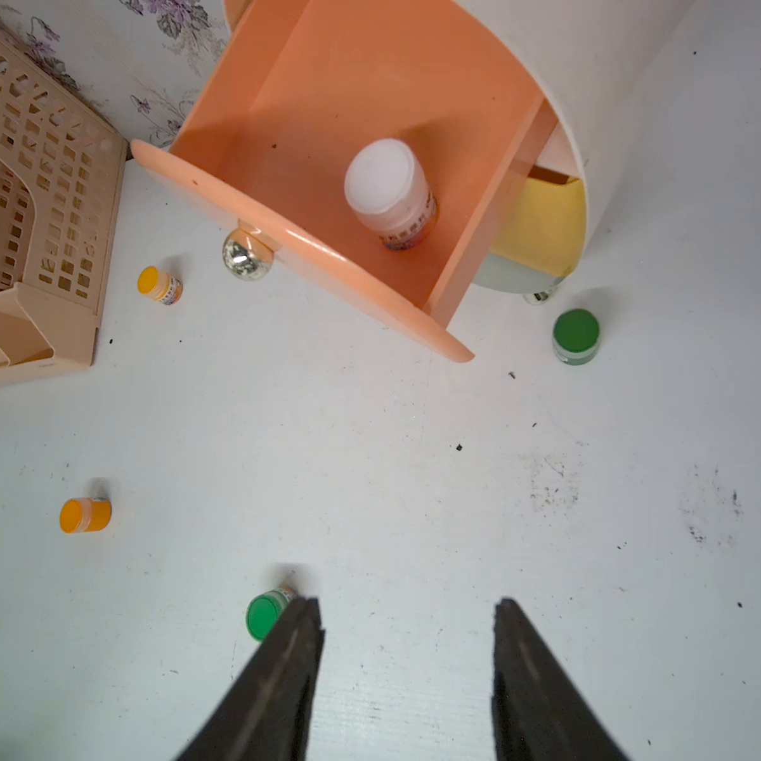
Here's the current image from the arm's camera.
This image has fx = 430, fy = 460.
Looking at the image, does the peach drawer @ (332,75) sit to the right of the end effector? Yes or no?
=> No
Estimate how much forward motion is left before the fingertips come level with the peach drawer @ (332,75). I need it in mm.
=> Something like 230 mm.
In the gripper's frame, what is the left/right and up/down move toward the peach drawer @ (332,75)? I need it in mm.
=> Shift 38 mm to the left and 124 mm up.
